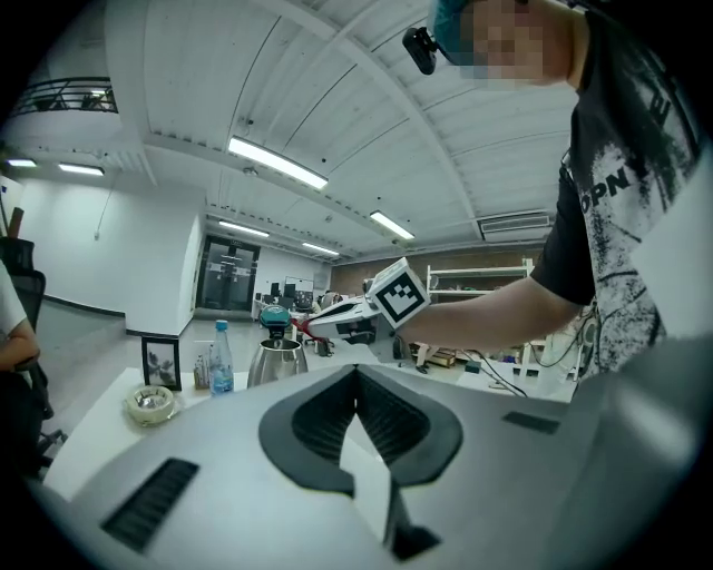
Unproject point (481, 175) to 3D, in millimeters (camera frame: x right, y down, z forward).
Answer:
(1745, -1505, 1761)

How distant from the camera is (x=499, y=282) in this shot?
289.6 centimetres

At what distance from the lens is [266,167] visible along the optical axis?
2.039 meters

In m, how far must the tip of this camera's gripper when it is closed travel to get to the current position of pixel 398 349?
0.178

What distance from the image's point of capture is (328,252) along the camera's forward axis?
467.8 cm

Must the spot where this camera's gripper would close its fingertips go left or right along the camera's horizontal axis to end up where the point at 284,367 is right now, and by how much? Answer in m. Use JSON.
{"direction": "left", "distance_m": 0.152}

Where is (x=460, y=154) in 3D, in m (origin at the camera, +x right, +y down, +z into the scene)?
(1.266, -1.567, 1.531)

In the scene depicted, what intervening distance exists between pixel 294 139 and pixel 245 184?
4.690 feet

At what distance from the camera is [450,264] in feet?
12.446

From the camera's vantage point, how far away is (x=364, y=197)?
2.767m

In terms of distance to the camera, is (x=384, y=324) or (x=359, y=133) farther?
(x=359, y=133)

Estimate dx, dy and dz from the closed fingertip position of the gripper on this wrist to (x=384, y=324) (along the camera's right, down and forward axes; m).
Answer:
(0.034, 0.005, 0.123)

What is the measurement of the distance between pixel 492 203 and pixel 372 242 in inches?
120.39

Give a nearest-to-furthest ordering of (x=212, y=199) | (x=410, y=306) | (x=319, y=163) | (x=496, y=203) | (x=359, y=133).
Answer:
(x=410, y=306) < (x=359, y=133) < (x=319, y=163) < (x=496, y=203) < (x=212, y=199)

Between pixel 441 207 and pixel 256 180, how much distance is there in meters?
3.281

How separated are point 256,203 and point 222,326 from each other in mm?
3637

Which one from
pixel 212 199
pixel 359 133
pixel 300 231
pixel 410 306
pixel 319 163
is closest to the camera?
pixel 410 306

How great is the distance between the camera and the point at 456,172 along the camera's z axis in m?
1.678

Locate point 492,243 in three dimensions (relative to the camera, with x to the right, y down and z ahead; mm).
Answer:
(3099, -919, 3126)

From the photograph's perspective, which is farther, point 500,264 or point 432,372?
point 500,264

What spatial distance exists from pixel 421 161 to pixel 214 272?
543.3cm

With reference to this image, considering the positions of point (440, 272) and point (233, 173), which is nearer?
point (233, 173)

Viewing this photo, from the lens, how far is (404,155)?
1749 mm

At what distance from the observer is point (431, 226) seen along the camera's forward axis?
3494 millimetres

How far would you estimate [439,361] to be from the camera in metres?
2.725

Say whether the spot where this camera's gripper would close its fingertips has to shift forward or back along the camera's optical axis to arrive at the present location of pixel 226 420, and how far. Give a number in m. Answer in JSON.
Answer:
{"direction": "back", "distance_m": 0.061}

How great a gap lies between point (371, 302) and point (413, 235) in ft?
11.259
